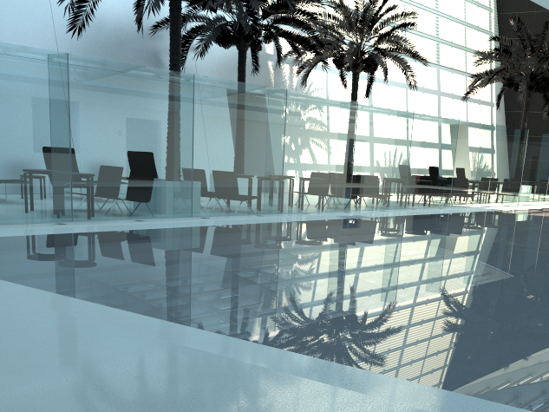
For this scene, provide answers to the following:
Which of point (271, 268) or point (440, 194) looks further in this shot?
point (440, 194)

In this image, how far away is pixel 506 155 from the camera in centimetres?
2720

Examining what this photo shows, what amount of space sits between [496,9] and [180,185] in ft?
109

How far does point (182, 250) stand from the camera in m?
10.7

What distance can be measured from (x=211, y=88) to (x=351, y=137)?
16.7 ft

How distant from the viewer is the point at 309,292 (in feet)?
25.6

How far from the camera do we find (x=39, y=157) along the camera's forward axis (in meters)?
12.7

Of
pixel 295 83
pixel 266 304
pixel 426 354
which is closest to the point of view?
pixel 426 354

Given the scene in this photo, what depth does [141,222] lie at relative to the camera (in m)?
13.9

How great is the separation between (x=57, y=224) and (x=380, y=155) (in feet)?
33.9

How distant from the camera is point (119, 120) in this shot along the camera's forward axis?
13913 millimetres

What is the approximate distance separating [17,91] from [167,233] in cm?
305

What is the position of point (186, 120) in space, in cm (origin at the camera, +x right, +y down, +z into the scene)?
(-166, -155, 1518)

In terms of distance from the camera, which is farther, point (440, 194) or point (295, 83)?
point (295, 83)

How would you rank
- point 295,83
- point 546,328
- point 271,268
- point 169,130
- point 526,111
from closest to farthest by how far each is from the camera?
1. point 546,328
2. point 271,268
3. point 169,130
4. point 295,83
5. point 526,111

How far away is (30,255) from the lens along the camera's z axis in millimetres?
9400

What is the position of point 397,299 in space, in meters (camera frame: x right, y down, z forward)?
(1.26, 0.93, 7.68)

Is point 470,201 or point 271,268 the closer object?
point 271,268

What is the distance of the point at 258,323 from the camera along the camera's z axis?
621cm

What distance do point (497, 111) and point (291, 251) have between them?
3417cm

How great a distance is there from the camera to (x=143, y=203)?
14.4m

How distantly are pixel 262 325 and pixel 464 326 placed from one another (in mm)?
1803

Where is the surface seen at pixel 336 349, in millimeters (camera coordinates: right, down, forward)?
(452, 1033, 5487)
